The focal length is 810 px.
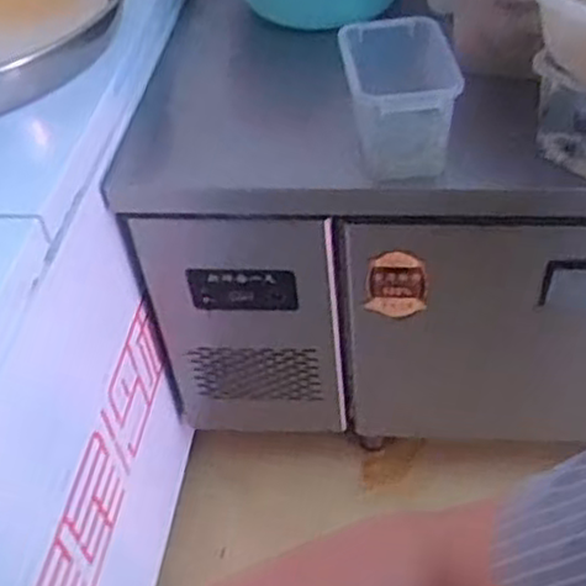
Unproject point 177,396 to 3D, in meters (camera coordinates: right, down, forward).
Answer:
(-0.209, 0.189, 1.475)

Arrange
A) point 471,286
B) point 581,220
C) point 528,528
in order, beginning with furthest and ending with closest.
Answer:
point 471,286 > point 581,220 > point 528,528

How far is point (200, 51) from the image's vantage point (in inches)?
56.62

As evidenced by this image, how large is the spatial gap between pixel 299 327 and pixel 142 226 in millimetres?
297

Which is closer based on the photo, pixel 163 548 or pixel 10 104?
pixel 10 104

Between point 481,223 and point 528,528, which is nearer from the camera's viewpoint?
point 528,528

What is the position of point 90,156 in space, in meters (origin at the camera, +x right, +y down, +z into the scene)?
(-0.329, -0.222, 1.385)

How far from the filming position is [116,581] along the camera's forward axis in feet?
4.63

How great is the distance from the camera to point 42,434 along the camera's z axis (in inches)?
46.56

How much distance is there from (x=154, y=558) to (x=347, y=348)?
20.60 inches

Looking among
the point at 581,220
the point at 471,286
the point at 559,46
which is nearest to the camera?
the point at 559,46

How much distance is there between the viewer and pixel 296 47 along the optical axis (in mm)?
1353

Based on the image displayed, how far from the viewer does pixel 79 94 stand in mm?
1279

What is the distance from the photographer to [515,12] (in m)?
1.08

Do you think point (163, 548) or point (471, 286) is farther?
point (163, 548)

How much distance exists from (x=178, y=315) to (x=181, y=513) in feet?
1.32

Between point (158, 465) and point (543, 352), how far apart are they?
2.360 feet

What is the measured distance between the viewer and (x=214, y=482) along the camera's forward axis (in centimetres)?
153.6

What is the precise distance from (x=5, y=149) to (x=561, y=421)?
1.01 m

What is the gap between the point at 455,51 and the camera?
3.700ft

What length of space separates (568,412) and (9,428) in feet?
2.83

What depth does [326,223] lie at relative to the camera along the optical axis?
1.16m

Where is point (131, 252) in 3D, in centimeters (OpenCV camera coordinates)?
(-24.5, -6.0, 126.9)
